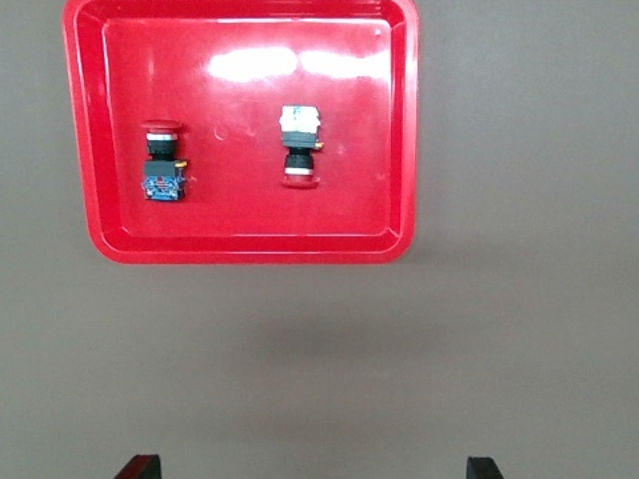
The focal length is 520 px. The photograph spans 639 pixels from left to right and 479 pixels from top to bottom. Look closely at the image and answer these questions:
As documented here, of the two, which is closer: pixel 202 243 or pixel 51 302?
pixel 202 243

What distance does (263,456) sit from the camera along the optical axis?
0.609 metres

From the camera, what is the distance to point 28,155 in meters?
0.558

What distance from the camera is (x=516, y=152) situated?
52.8cm

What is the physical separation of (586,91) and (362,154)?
0.234m

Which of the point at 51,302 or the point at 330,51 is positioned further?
the point at 51,302

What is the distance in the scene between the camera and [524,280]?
1.812 feet

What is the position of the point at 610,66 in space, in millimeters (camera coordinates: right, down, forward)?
(290, -173, 508)

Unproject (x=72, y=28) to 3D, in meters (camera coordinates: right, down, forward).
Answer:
(-0.227, -0.194, 0.501)

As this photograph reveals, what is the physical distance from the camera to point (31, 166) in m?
0.560

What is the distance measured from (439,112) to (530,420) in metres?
0.368

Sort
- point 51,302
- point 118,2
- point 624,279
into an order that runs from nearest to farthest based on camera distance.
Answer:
point 118,2
point 624,279
point 51,302

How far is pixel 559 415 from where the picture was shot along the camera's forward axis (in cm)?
57.8

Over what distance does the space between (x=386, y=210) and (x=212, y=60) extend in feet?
0.752

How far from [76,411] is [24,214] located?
0.235 metres

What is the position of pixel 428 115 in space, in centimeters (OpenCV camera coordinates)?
(11.1, -12.5, 52.7)

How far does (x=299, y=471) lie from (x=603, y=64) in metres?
0.558

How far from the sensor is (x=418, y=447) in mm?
595

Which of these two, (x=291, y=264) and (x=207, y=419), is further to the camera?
(x=207, y=419)

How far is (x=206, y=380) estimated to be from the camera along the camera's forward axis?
0.594 metres

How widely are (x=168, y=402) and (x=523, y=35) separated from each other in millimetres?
550

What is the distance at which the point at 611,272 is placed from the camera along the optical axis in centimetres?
54.5

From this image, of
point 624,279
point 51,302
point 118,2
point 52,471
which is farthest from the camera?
point 52,471
